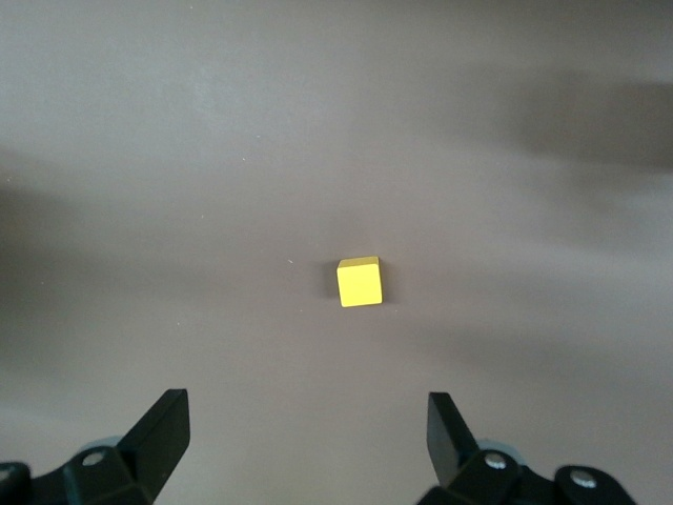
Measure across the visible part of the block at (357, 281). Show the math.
Physical span ≈ 4.9 cm
Edges: (339, 283), (379, 279)
Apparent span = √((379 − 339)² + (283 − 279)²) = 40 px
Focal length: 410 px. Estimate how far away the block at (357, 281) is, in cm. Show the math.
Depth = focal length × physical span / apparent span = 410 × 4.9 / 40 = 50.2 cm
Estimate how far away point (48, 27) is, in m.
0.511
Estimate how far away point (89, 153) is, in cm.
53.8
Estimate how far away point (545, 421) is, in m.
0.548
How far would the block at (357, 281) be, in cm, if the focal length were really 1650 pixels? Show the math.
Depth = focal length × physical span / apparent span = 1650 × 4.9 / 40 = 202.1 cm
